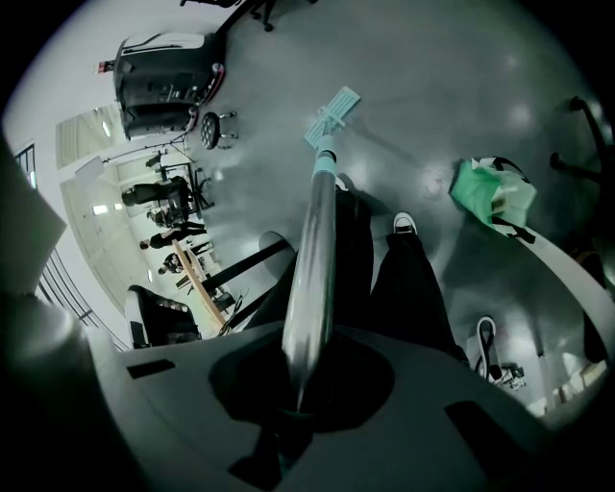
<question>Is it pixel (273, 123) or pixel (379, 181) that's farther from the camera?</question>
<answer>Pixel (273, 123).</answer>
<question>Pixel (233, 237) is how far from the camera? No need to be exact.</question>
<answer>7 feet.</answer>
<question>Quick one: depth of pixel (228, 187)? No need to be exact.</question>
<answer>5 feet.</answer>
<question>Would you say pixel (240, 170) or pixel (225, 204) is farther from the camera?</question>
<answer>Pixel (225, 204).</answer>
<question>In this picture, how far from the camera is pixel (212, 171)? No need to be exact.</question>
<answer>5 feet.</answer>
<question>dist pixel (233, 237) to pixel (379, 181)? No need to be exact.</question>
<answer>7 feet.</answer>
